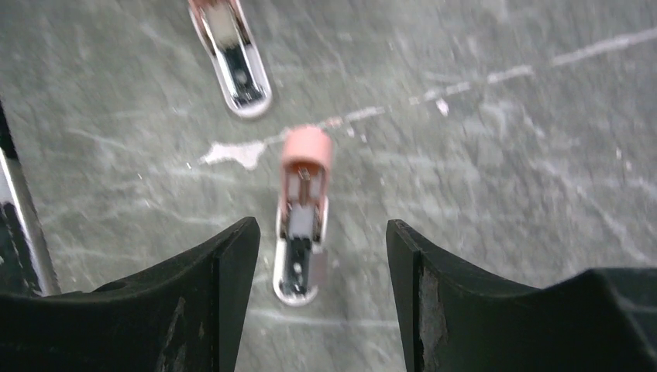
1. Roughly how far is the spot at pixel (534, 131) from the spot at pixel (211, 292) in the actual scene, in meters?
0.213 meters.
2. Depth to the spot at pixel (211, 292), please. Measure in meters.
0.094 meters.
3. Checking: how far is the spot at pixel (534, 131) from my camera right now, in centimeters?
21.5 centimeters.
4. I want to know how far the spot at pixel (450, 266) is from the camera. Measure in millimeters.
88 millimeters.
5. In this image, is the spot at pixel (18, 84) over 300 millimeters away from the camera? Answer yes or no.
No.
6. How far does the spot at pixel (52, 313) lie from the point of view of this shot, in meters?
0.043 meters.
